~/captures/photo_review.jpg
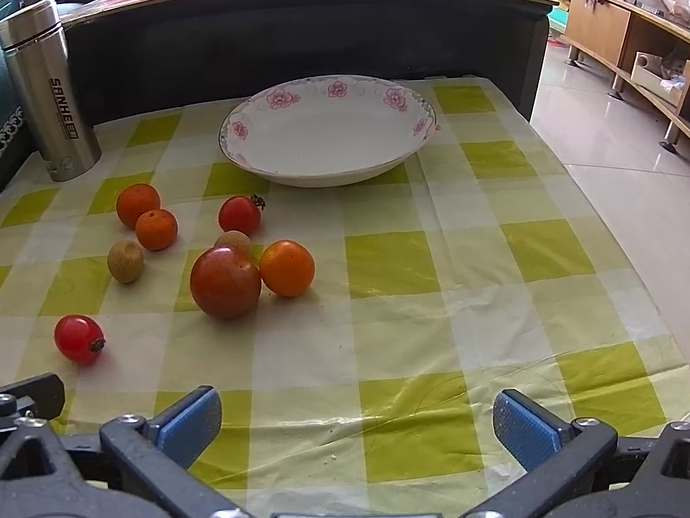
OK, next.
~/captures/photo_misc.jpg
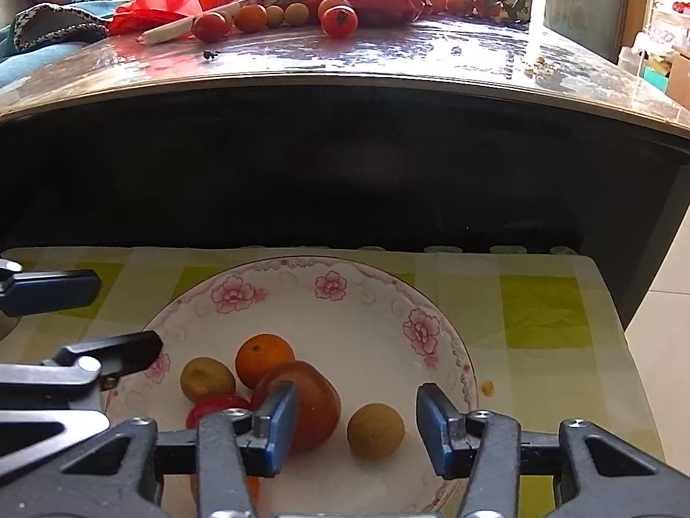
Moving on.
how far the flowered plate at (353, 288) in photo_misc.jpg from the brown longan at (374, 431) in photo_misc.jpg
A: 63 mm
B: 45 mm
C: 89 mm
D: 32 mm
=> C: 89 mm
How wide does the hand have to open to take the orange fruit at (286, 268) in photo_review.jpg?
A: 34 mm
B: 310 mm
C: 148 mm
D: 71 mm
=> A: 34 mm
